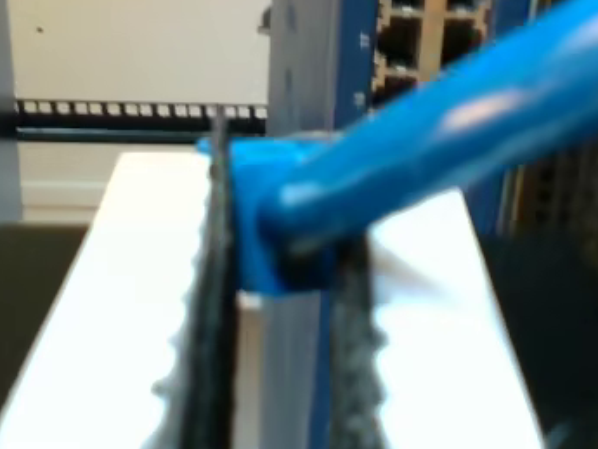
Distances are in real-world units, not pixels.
Q1. Kindly provide the distance between the spot at pixel column 538, row 409 and the spot at pixel column 550, row 307.
A1. 14 millimetres.

Q2. Does the spot at pixel column 96, row 342 fall at a range of less than 40 millimetres from the camera?
(A) No
(B) Yes
A2. A

Q3. Depth reading at the spot at pixel column 99, row 267?
(A) 204 millimetres
(B) 58 millimetres
(C) 88 millimetres
(D) 134 millimetres
A3. C

